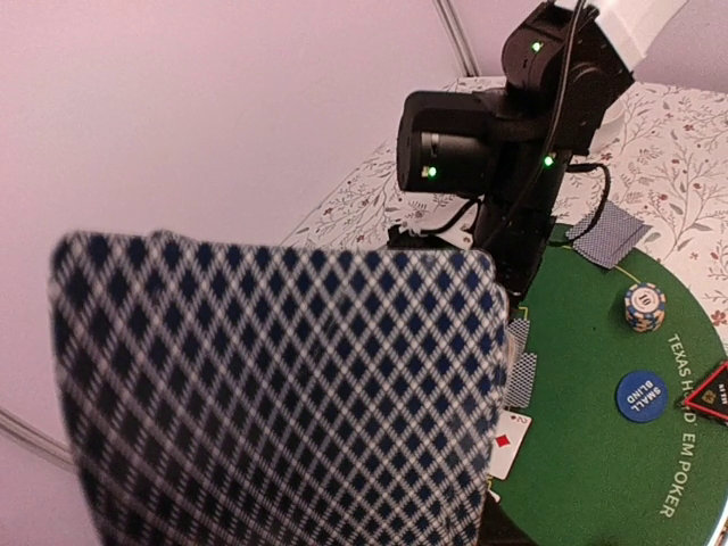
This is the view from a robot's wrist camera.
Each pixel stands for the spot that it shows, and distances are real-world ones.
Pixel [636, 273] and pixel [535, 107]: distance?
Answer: ~23.8 centimetres
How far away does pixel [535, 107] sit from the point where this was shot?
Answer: It's roughly 21.7 centimetres from the lens.
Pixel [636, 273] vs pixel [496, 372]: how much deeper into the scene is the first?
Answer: About 27.9 centimetres.
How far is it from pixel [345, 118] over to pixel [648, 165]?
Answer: My estimate is 53.0 centimetres.
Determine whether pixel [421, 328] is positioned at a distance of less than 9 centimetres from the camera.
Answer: Yes.
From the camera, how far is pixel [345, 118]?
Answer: Looks like 70.1 centimetres.
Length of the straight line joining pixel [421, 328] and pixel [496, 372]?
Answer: About 1.5 centimetres, straight-line.
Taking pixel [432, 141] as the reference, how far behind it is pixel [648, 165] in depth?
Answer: It's 18.7 centimetres farther away.
